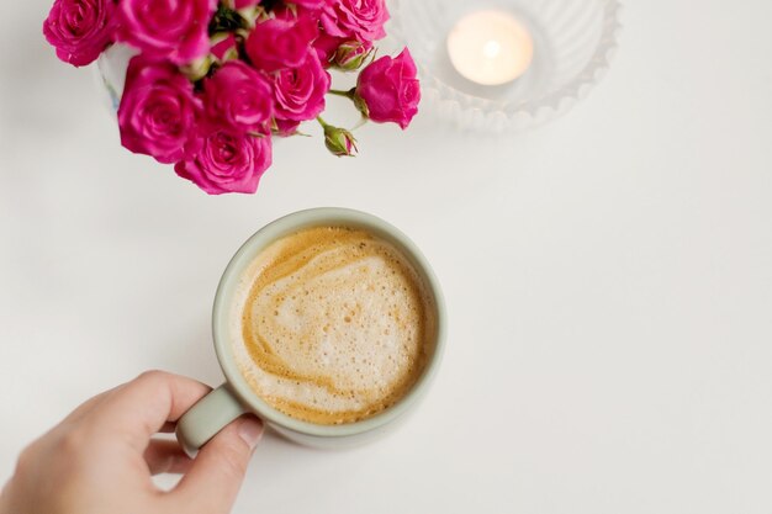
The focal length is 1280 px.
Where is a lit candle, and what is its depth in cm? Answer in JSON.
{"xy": [490, 47], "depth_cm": 56.7}
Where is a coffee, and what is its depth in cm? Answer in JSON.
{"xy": [332, 326], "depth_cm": 49.7}
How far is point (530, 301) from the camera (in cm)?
54.3
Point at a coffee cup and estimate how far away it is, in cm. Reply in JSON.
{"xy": [233, 335], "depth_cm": 49.6}
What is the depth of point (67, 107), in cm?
55.8
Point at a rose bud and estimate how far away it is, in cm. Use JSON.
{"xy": [157, 110], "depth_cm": 42.8}
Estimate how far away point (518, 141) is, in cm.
55.7
